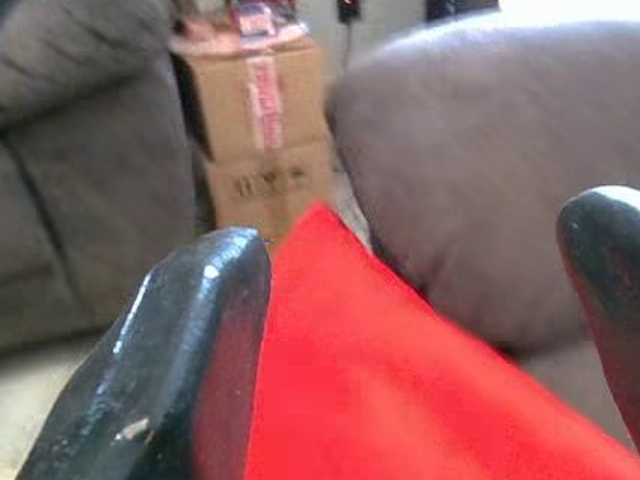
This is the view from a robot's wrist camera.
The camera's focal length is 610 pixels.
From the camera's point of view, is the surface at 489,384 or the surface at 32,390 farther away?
the surface at 32,390

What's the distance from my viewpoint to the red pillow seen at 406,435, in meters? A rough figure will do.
about 0.26m

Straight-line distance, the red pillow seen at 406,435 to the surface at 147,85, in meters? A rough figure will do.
about 0.73m

